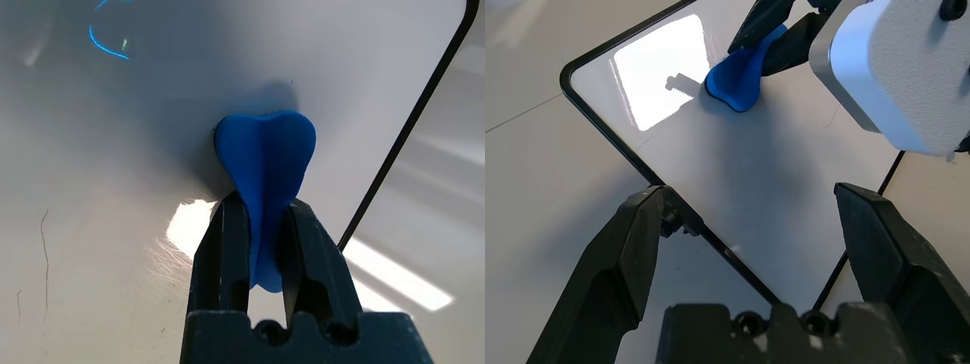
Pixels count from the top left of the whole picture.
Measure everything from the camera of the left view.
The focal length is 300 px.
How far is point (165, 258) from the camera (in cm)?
14.1
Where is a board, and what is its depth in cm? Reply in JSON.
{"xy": [114, 151], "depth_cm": 11.0}
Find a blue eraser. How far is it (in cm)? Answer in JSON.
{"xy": [265, 159], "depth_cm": 10.7}
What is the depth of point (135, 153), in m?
0.113
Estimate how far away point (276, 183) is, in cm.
10.8
